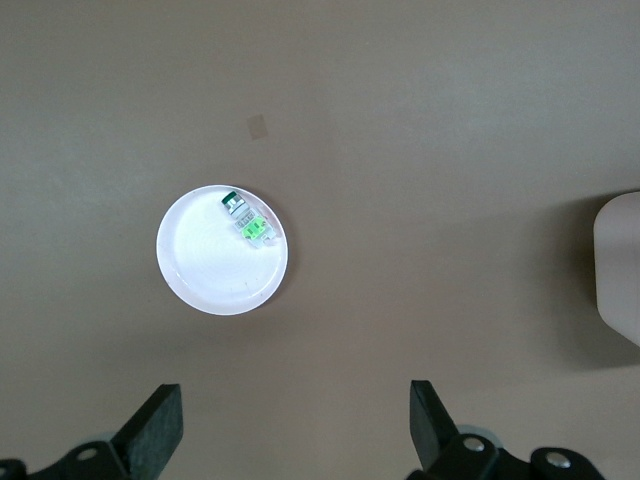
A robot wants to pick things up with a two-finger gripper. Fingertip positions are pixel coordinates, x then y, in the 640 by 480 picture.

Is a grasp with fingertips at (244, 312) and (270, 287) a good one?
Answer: No

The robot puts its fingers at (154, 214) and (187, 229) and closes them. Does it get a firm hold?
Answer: Yes

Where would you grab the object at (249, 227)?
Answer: [[240, 244], [282, 201]]

